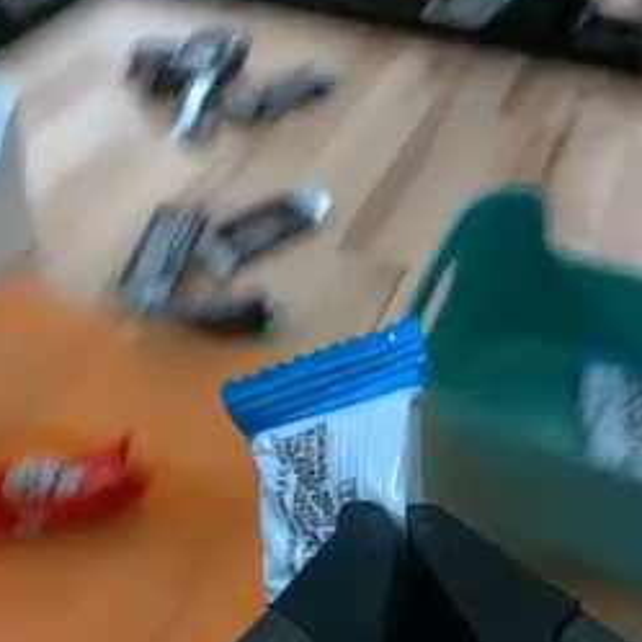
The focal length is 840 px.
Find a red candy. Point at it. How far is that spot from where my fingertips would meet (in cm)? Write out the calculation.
Where the fingertips would meet: at (399, 538), depth ≈ 11.0 cm
Red candy: at (42, 496), depth ≈ 30.5 cm
Forward = object depth - fingertip depth = 30.5 - 11.0 = 19.5 cm
Right of the fingertips ≈ -11.2 cm
Down from the fingertips ≈ 1.9 cm
Distance = sqrt(forward^2 + right^2 + down^2) = sqrt(19.5^2 + (-11.2)^2 + 1.9^2) = 22.6 cm
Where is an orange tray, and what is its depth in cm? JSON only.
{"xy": [76, 617], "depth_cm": 29.6}
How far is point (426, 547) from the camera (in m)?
0.090
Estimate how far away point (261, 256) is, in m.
0.447
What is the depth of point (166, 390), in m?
0.368
